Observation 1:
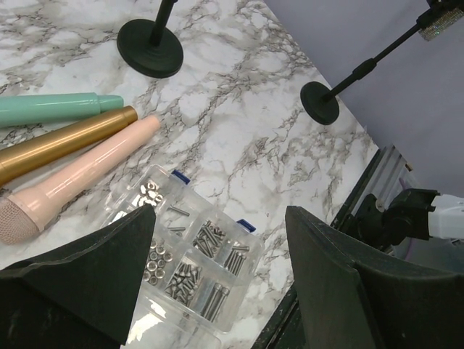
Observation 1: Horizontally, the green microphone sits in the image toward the left.
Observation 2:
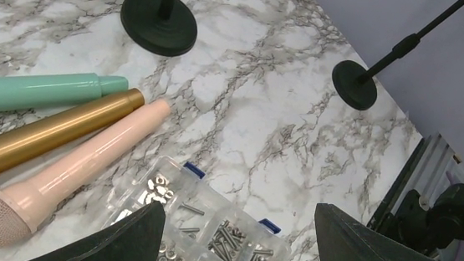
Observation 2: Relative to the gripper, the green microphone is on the left.
